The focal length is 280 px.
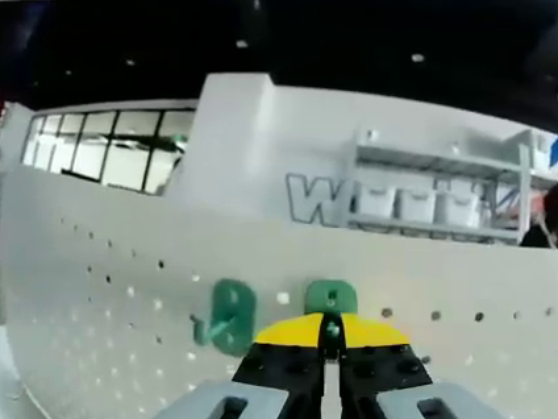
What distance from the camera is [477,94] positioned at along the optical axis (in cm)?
203.3

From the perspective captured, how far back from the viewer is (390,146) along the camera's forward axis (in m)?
1.95

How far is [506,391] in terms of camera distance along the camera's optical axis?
0.320 ft

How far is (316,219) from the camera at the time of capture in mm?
2525

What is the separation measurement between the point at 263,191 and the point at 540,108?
3071 millimetres

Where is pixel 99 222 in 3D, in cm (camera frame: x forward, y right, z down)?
(17.5, -13.4, 1.2)

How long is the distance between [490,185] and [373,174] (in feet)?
4.16

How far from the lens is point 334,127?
2578mm

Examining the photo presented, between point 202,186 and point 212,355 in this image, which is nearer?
point 212,355

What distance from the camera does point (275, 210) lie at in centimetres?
261.8

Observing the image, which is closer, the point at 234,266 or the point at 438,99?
the point at 234,266

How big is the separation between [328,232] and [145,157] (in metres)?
3.95

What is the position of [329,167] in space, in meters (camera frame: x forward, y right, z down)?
(2.547, 0.469, -0.386)

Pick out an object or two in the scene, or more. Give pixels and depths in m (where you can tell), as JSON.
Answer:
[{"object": "white pegboard", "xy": [103, 307]}, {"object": "green hook", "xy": [330, 297], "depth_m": 0.126}]

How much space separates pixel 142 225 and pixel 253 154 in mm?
2489

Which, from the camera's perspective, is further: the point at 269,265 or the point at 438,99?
the point at 438,99

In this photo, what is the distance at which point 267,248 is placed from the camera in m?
0.14

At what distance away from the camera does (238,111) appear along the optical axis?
2600 mm
